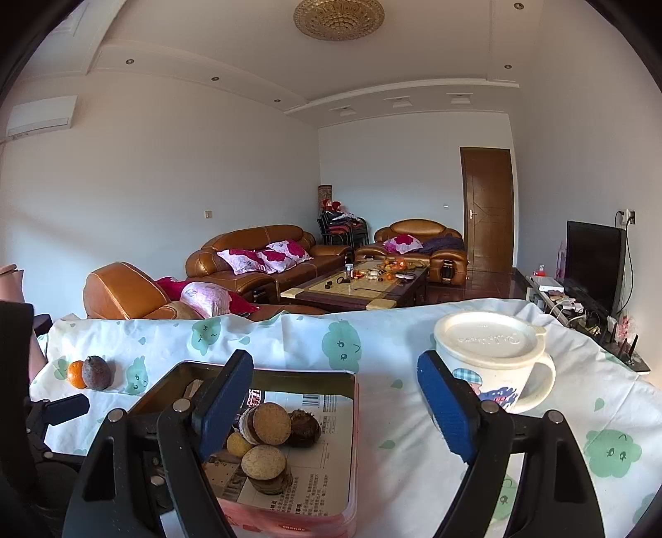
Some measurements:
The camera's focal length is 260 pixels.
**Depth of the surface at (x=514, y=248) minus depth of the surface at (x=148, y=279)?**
2.41 m

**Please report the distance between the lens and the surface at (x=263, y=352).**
0.28 m

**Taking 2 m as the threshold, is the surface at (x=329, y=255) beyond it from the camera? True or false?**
true

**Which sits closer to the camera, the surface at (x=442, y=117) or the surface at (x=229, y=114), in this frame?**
the surface at (x=229, y=114)

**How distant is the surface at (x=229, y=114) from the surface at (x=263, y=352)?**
3.58 m

